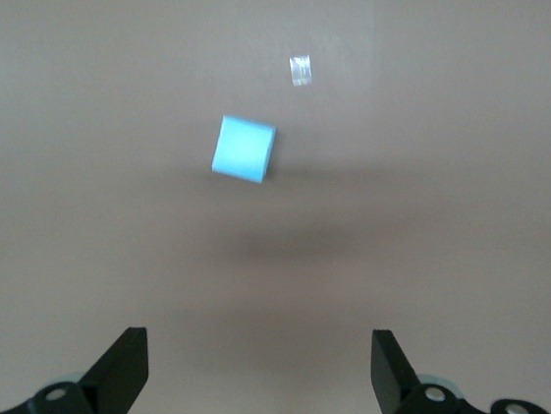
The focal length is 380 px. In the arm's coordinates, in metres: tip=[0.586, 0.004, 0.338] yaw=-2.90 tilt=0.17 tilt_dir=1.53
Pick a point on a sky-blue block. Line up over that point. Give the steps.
Sky-blue block: pixel (246, 140)
Going straight down, the gripper lands at: (289, 174)
Error right in the picture ≈ -0.047 m
Error up in the picture ≈ 0.052 m
Picture right, in the arm's axes = (cos(yaw), sin(yaw)) = (cos(-2.90), sin(-2.90)) = (-0.971, -0.239)
Picture up, in the arm's axes = (-sin(yaw), cos(yaw)) = (0.239, -0.971)
Move = error right × picture right + error up × picture up = -0.047 × (-0.971, -0.239) + 0.052 × (0.239, -0.971) = (0.058, -0.039) m
New position = tip + move = (0.586, 0.004) + (0.058, -0.039) = (0.644, -0.035) m
Length of the move = √(0.058² + (-0.039)²) = 0.070 m
Lined up to begin with (within 0.02 m)? 0.070 ≥ 0.02, so no
